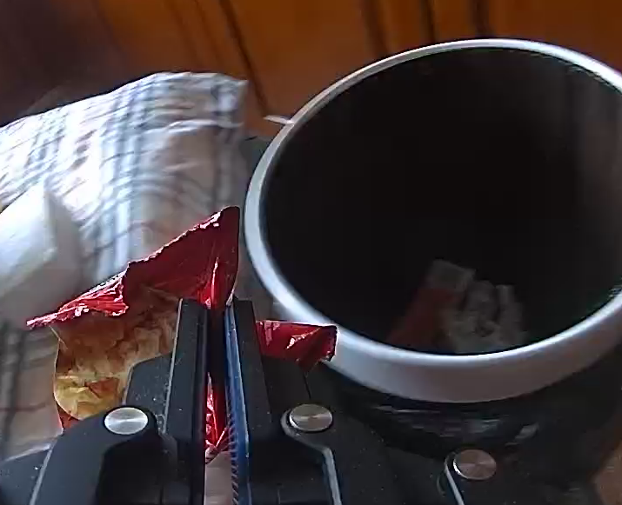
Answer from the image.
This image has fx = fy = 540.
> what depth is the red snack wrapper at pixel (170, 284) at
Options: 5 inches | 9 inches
5 inches
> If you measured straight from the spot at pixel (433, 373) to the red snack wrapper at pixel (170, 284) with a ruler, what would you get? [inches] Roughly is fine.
4 inches
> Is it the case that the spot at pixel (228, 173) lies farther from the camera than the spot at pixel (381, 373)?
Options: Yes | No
Yes
